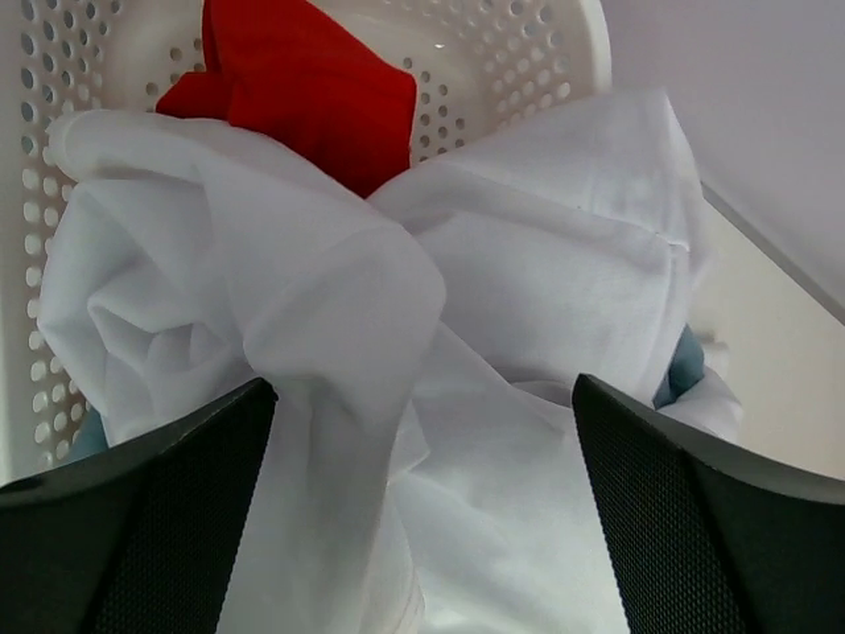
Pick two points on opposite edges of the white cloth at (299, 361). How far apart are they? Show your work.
True size ~ 20.0 cm
Edges: (66, 361), (670, 361)
Size in pixels = 670 - 66 = 604 px
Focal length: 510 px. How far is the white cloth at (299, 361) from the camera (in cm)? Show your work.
Distance = focal length * true size / size in pixels = 510 * 20.0 / 604 = 16.9 cm
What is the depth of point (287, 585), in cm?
12.8
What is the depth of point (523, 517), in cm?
15.8
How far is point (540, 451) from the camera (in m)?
0.158
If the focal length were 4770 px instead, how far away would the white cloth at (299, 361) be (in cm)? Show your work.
Distance = focal length * true size / size in pixels = 4770 * 20.0 / 604 = 157.9 cm
